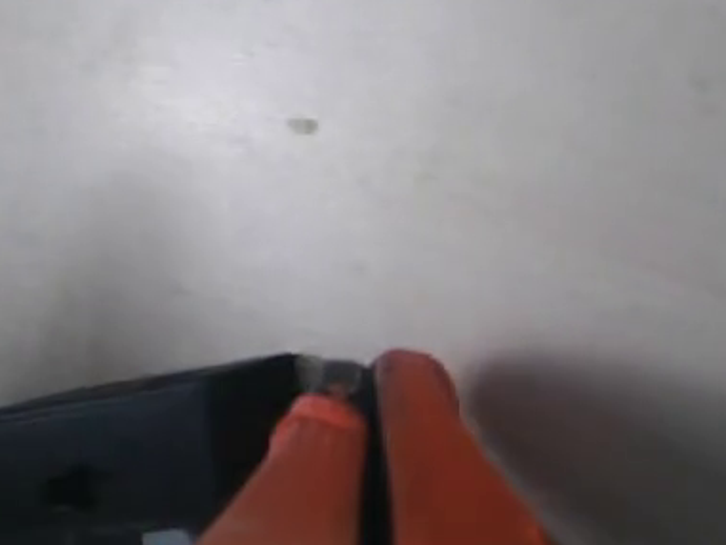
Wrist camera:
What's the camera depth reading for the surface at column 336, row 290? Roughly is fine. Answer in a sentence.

That's 15 cm.

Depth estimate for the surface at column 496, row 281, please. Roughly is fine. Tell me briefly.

Somewhere near 13 cm.

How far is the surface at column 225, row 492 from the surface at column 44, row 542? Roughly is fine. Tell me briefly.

About 4 cm apart.

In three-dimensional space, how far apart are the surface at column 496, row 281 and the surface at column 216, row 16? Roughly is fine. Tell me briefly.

About 7 cm apart.

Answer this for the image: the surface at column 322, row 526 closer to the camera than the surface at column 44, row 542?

yes

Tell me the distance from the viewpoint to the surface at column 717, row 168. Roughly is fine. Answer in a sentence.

The surface at column 717, row 168 sits about 11 cm away.

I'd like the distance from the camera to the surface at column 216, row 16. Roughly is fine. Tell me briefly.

Roughly 16 cm from the viewpoint.

